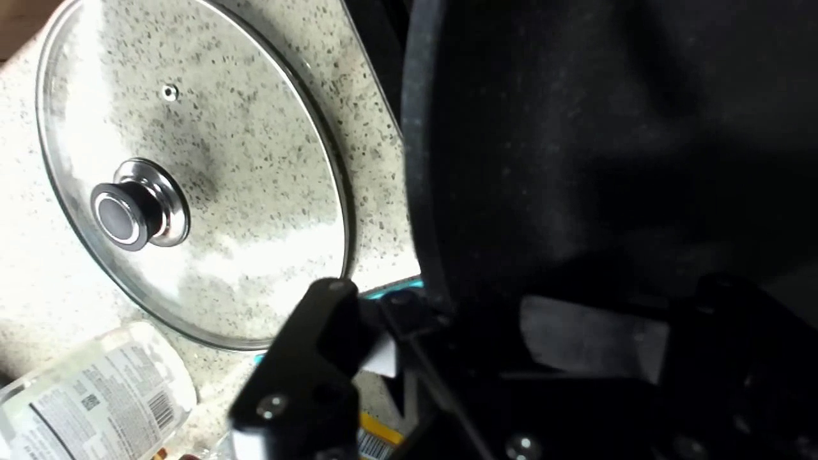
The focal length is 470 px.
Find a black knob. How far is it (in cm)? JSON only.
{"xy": [126, 206], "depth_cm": 27.8}
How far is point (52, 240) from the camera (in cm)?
42.2
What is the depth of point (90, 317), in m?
0.450
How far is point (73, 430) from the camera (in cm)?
34.0
